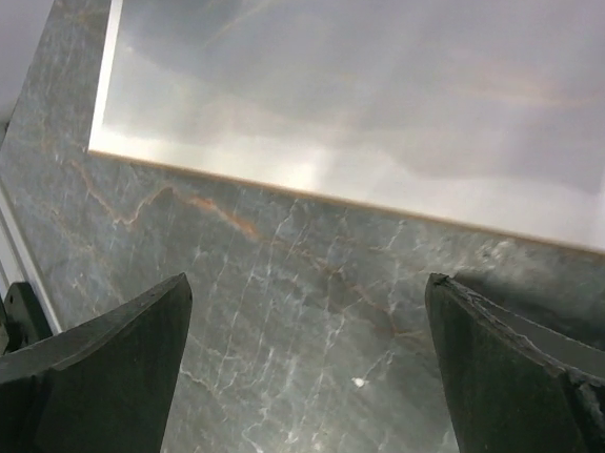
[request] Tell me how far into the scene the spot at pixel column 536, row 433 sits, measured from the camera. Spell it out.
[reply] Seventy-six millimetres.
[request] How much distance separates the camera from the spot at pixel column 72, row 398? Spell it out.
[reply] Seventy-six millimetres.
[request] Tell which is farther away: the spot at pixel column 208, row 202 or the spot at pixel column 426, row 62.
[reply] The spot at pixel column 208, row 202.
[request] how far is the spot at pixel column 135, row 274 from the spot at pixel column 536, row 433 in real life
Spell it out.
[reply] Two hundred thirty-nine millimetres.
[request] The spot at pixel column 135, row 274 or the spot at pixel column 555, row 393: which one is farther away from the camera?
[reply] The spot at pixel column 135, row 274.
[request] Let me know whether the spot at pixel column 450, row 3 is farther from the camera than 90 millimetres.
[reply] Yes.
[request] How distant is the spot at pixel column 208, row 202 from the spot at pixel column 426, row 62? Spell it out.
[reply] One hundred twenty-four millimetres.
